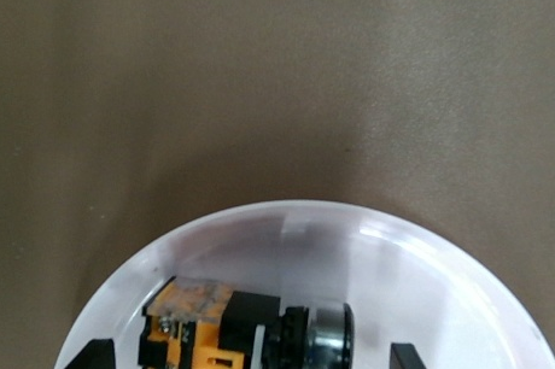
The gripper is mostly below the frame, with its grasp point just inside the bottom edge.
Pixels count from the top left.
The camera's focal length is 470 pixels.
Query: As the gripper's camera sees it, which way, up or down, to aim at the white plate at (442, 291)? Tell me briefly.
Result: The answer is up.
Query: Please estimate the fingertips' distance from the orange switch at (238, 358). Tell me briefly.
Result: roughly 22 millimeters
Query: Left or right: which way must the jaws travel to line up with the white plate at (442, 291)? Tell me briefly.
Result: The answer is right.
